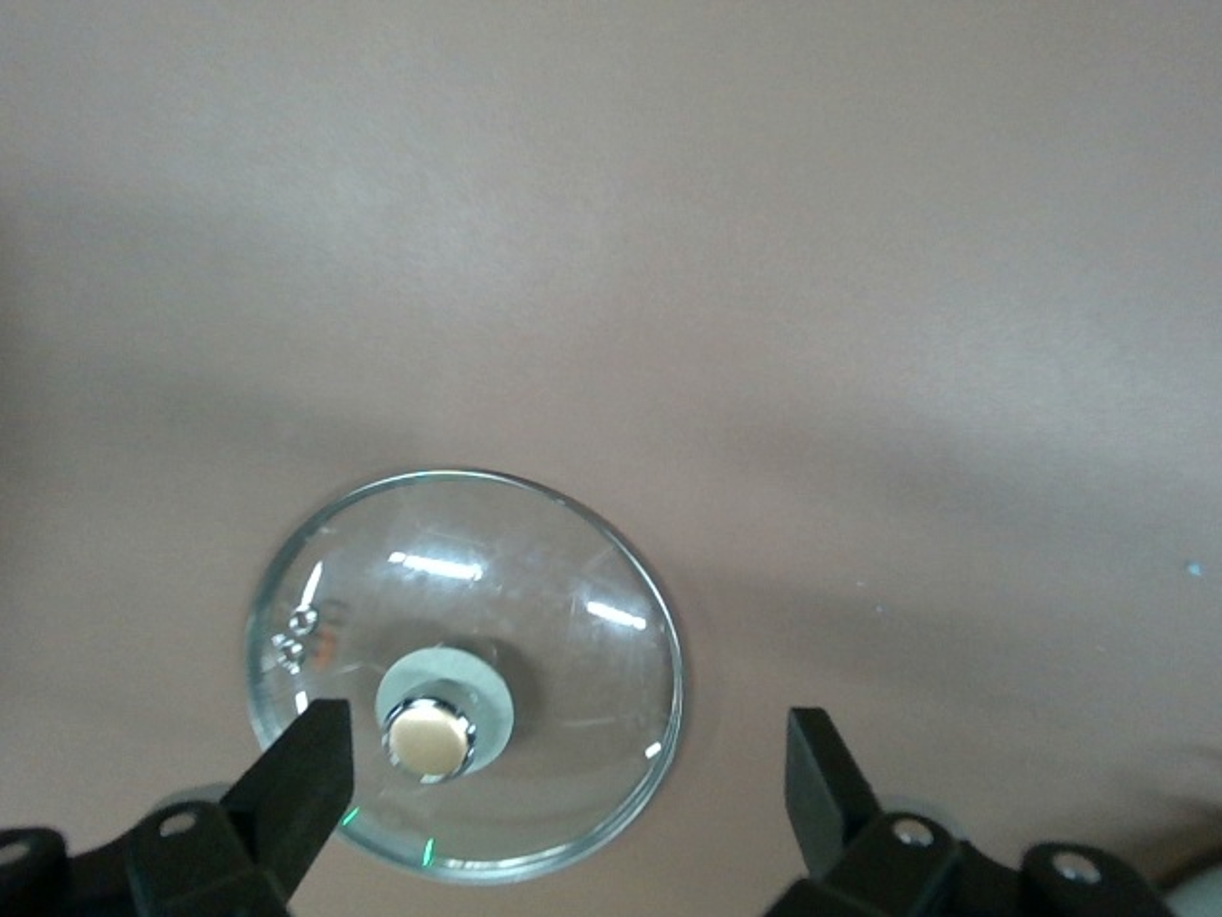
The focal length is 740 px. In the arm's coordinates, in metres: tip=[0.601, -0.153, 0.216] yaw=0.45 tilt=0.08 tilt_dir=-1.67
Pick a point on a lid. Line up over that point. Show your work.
Lid: pixel (493, 631)
Going straight down, the gripper lands at: (614, 519)
Gap right in the image ≈ -0.067 m
Gap up in the image ≈ -0.061 m
Image right, in the arm's axes = (cos(yaw), sin(yaw)) = (cos(0.45), sin(0.45)) = (0.900, 0.435)
Image up, in the arm's axes = (-sin(yaw), cos(yaw)) = (-0.435, 0.900)
Move = gap right × image right + gap up × image up = -0.067 × (0.900, 0.435) + (-0.061) × (-0.435, 0.900) = (-0.034, -0.084) m
New position = tip + move = (0.601, -0.153) + (-0.034, -0.084) = (0.567, -0.237) m
Distance to move = √((-0.034)² + (-0.084)²) = 0.091 m
Already lined up (within 0.02 m)? 0.091 ≥ 0.02, so no
